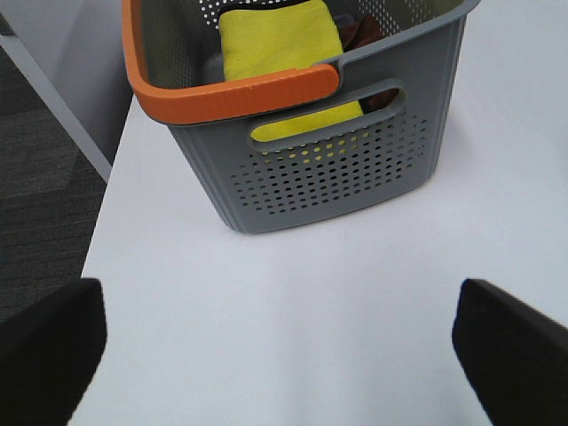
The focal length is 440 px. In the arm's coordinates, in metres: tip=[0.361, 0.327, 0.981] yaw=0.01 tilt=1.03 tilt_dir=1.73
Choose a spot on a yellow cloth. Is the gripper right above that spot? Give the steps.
Yellow cloth: at (280, 40)
Spot straight below the gripper: below the image
Offset right in the image ~ -0.040 m
Offset up in the image ~ 0.394 m
Image right, in the arm's axes = (cos(yaw), sin(yaw)) = (cos(0.01), sin(0.01)) = (1.000, 0.010)
Image up, in the arm's axes = (-sin(yaw), cos(yaw)) = (-0.010, 1.000)
Move = offset right * image right + offset up * image up = -0.040 * (1.000, 0.010) + 0.394 * (-0.010, 1.000) = (-0.044, 0.394) m
New position = tip + move = (0.361, 0.327) + (-0.044, 0.394) = (0.317, 0.721) m
Length of the move = sqrt((-0.044)**2 + 0.394**2) = 0.396 m
Lined up (within 0.02 m)? 0.396 >= 0.02, so no
